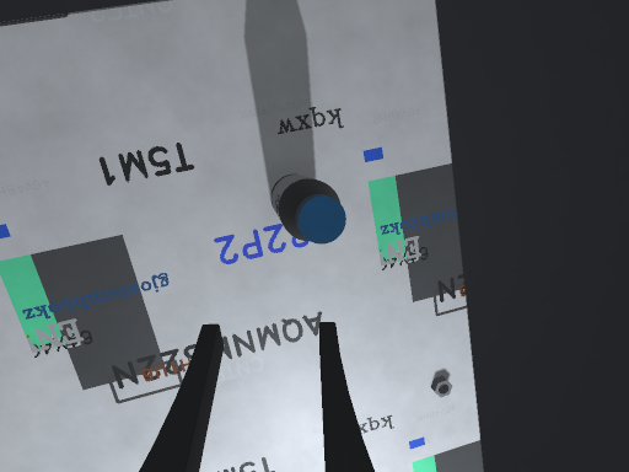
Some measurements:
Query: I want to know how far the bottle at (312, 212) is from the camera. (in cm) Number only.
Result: 22.8
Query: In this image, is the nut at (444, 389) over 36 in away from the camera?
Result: no
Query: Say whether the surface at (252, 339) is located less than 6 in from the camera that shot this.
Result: no
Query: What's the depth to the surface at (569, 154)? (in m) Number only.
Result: 1.329
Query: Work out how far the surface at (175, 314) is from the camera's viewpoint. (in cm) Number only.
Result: 36.4
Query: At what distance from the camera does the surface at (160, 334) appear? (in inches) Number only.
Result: 14.4
